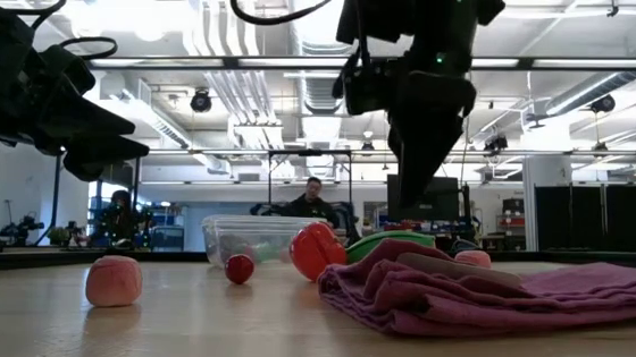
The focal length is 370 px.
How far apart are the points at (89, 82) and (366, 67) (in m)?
0.331
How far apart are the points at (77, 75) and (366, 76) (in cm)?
32.6
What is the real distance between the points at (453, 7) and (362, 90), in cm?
10.8
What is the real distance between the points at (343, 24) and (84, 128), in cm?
27.1
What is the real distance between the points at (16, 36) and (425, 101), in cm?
44.0
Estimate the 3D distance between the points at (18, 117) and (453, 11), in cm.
39.8
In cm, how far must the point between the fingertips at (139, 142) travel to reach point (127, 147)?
3.1
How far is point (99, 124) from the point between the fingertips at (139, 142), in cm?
4.4
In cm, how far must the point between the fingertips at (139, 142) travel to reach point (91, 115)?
5.2
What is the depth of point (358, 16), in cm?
34.5
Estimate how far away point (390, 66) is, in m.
0.348
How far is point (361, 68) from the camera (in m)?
0.331
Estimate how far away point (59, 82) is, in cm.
35.3
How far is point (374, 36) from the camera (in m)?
0.364
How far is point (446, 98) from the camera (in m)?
0.267
